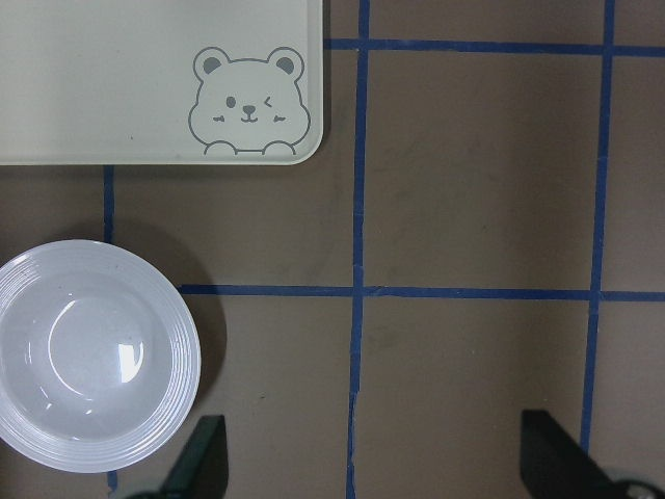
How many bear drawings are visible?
One
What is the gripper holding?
Nothing
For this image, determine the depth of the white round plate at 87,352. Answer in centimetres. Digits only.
47.3
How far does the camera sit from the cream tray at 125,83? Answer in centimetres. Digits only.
45.6
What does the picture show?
A brown surface marked with a grid of blue lines, with a round white dish at the left, part of a pale tray with a winking bear drawing at the top left, and dark gripper fingers at the bottom edge.
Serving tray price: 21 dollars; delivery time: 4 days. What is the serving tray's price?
21 dollars
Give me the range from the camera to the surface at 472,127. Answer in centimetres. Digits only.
46.6
